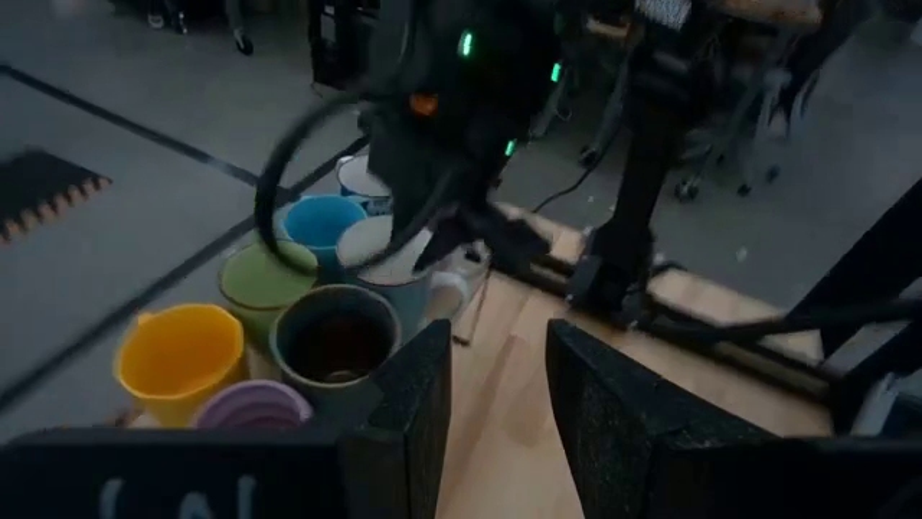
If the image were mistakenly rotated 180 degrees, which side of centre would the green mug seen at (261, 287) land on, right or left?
Right.
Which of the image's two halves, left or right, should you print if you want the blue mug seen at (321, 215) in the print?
Left.
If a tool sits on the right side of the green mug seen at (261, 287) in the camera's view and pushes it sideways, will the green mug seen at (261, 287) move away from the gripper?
Yes.
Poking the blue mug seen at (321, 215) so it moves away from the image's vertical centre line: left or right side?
Right.
